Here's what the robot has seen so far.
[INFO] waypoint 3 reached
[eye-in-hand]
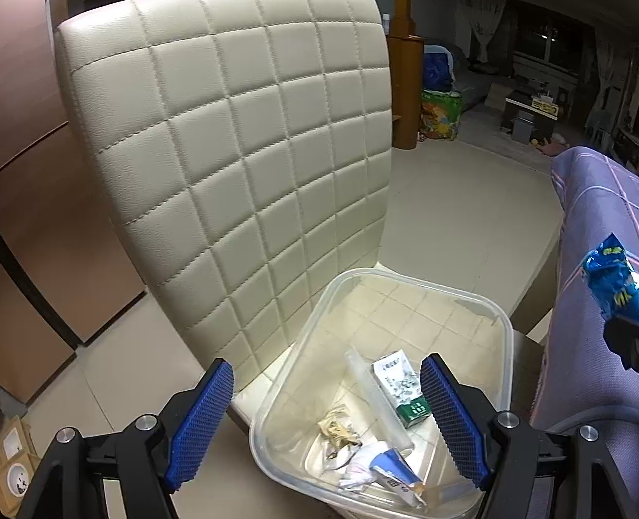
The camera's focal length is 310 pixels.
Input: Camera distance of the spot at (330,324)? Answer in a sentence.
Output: I'd estimate 0.358 m.
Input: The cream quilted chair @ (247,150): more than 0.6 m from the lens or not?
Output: No.
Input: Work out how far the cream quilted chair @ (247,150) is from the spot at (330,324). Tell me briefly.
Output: Roughly 0.216 m in a straight line.
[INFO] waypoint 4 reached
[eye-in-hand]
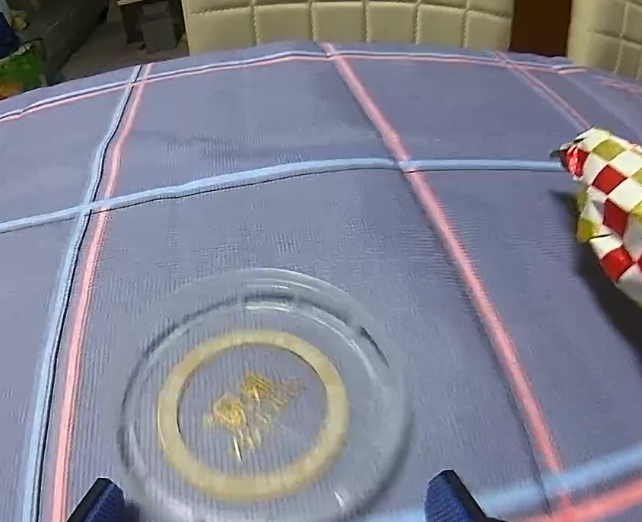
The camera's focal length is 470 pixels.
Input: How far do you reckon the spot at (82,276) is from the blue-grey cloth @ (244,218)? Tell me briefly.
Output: 0.071 m or so.
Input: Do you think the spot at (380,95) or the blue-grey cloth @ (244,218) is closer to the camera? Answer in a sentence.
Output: The blue-grey cloth @ (244,218) is nearer.
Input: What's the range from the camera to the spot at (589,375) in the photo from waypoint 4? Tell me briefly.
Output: Close to 0.143 m.
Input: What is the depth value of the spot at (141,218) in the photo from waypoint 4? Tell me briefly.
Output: About 0.197 m.
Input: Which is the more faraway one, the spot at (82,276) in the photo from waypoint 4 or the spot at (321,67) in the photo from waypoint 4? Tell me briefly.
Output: Farther: the spot at (321,67) in the photo from waypoint 4
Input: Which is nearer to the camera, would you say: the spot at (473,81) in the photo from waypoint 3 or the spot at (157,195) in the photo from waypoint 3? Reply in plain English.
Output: Looks like the spot at (157,195) in the photo from waypoint 3.
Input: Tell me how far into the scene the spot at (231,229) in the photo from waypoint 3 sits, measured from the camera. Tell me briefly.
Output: Roughly 0.294 m from the viewpoint.
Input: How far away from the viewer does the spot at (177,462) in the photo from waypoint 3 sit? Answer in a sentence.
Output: I'd estimate 0.060 m.
